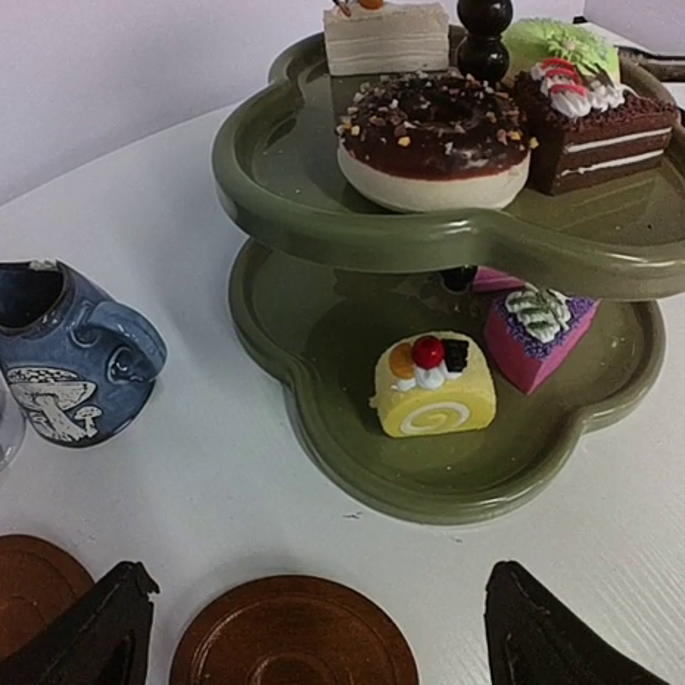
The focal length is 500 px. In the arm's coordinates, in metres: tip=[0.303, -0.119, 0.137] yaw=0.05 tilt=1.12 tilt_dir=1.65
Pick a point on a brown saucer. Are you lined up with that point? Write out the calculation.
Brown saucer: at (287, 635)
Spot straight below the gripper: (338, 636)
Offset right in the image ~ -0.022 m
Offset up in the image ~ 0.000 m
Image right, in the arm's axes = (cos(yaw), sin(yaw)) = (cos(0.05), sin(0.05)) = (0.999, 0.050)
Image up, in the arm's axes = (-sin(yaw), cos(yaw)) = (-0.050, 0.999)
Move = offset right * image right + offset up * image up = -0.022 * (0.999, 0.050) + 0.000 * (-0.050, 0.999) = (-0.022, -0.001) m
Goal = tip + move = (0.303, -0.119) + (-0.022, -0.001) = (0.281, -0.120) m
Length of the move = sqrt((-0.022)**2 + (-0.001)**2) = 0.022 m
Lined up (within 0.02 m)? 0.022 >= 0.02, so no
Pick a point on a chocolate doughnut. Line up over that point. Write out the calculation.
Chocolate doughnut: at (429, 142)
Spot straight below the gripper: (338, 636)
Offset right in the image ~ 0.035 m
Offset up in the image ~ 0.117 m
Image right, in the arm's axes = (cos(yaw), sin(yaw)) = (cos(0.05), sin(0.05)) = (0.999, 0.050)
Image up, in the arm's axes = (-sin(yaw), cos(yaw)) = (-0.050, 0.999)
Move = offset right * image right + offset up * image up = 0.035 * (0.999, 0.050) + 0.117 * (-0.050, 0.999) = (0.029, 0.119) m
Goal = tip + move = (0.303, -0.119) + (0.029, 0.119) = (0.332, 0.000) m
Length of the move = sqrt(0.029**2 + 0.119**2) = 0.122 m
Lined up before moving (within 0.02 m)? 0.122 >= 0.02, so no
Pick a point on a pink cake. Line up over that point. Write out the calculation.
Pink cake: at (536, 326)
Spot straight below the gripper: (338, 636)
Offset right in the image ~ 0.108 m
Offset up in the image ~ 0.143 m
Image right, in the arm's axes = (cos(yaw), sin(yaw)) = (cos(0.05), sin(0.05)) = (0.999, 0.050)
Image up, in the arm's axes = (-sin(yaw), cos(yaw)) = (-0.050, 0.999)
Move = offset right * image right + offset up * image up = 0.108 * (0.999, 0.050) + 0.143 * (-0.050, 0.999) = (0.101, 0.148) m
Goal = tip + move = (0.303, -0.119) + (0.101, 0.148) = (0.404, 0.029) m
Length of the move = sqrt(0.101**2 + 0.148**2) = 0.179 m
Lined up before moving (within 0.02 m)? 0.179 >= 0.02, so no
